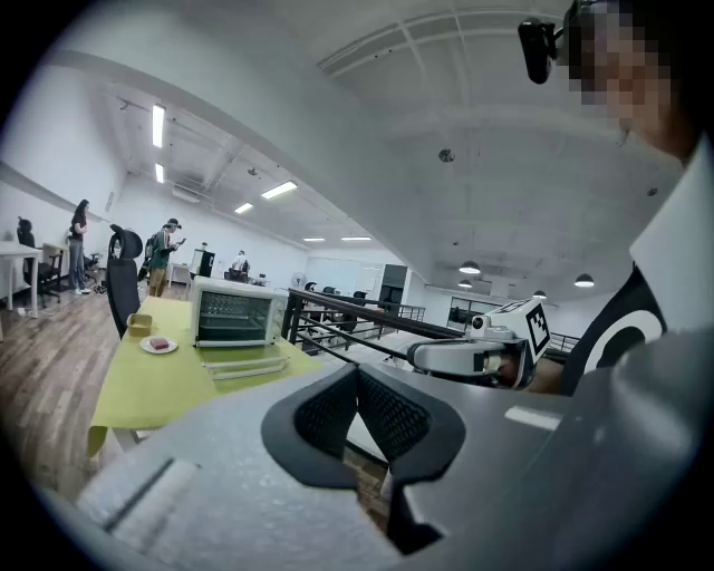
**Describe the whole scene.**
A dark gripper fills the foreground of a large, white-walled room with a wooden floor. To the left, a table with a yellow-green cloth holds a white toaster oven, a small plate with something pinkish on it and a yellowish container. A person wearing a device on their head is close by on the right with their face pixelated, another gripper device is near them, and other people stand farther back.

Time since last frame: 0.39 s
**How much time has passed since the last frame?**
It has been 0.39 s since the last frame.

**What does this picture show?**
It shows a gripper's view of an open indoor workspace, with a toaster oven on a cloth-covered table and several people around the room.

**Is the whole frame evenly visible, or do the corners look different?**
The corners are black because the wide, fisheye-style view fades out around the edges.

**The oven near (235, 316) — depth? Give it in inches. Format: JSON**
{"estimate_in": 26.5}

